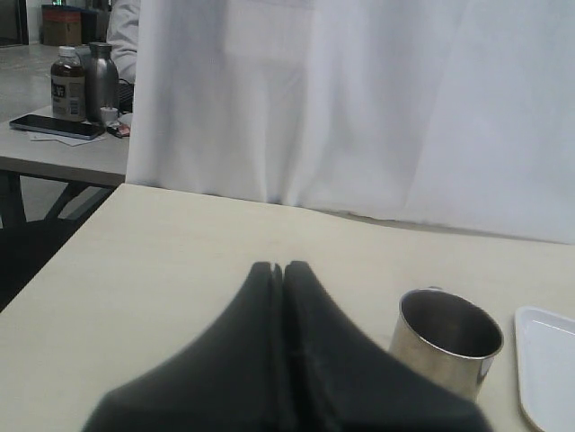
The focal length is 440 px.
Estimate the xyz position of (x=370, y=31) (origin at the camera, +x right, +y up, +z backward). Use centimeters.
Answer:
(11.1, 21.5, -58.4)

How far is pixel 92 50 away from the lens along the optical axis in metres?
0.851

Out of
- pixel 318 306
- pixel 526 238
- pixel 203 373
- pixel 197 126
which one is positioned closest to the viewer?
pixel 203 373

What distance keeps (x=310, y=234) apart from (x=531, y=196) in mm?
351

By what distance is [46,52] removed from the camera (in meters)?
3.214

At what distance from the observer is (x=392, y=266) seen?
1.881ft

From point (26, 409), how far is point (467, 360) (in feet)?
1.049

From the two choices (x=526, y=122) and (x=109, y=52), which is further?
(x=109, y=52)

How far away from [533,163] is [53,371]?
0.660 meters

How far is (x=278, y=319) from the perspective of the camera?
98 mm

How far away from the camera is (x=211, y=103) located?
0.614m

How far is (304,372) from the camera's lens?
6.7cm

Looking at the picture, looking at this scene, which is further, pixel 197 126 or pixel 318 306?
pixel 197 126

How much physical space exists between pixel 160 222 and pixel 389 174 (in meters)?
0.336

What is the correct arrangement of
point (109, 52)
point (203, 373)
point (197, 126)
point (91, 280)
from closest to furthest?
point (203, 373) → point (91, 280) → point (197, 126) → point (109, 52)

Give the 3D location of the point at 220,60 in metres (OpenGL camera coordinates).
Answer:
(-0.087, 0.180, -0.591)

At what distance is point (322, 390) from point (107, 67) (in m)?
0.907

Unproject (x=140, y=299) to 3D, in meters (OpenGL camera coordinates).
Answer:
(-0.145, -0.103, -0.443)

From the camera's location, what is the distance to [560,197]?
2.251ft

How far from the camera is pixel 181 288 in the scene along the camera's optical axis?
46.7cm

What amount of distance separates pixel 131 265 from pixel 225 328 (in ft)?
1.460

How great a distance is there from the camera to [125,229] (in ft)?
1.833

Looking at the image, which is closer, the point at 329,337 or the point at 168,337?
the point at 329,337
